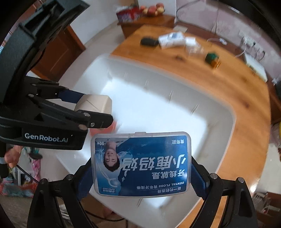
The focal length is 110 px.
Calculate the distance from the spot at x=125, y=191 to the spot at x=174, y=167. (Unit: millimeters) Answer: roughly 46 millimetres
Please determine how far apart the spot at x=106, y=126 and the spot at x=107, y=189 are. (Unit: millimeters) Answer: roughly 74 millimetres
Which one is closer to the lens, the spot at x=209, y=57 or the spot at x=106, y=126, in this image? Answer: the spot at x=106, y=126
Who's closer to the camera, the spot at x=142, y=215 or the spot at x=174, y=167? Answer: the spot at x=174, y=167
Does the spot at x=125, y=191 sit beyond the 50 millimetres mark from the camera? Answer: yes
Tell me the distance between the spot at x=138, y=73 and the spot at x=209, y=57. (Unit: millimeters) Answer: roughly 229 millimetres
Going by depth from the camera, is the spot at x=138, y=73 the nearer one relative to the spot at x=107, y=189? Answer: no
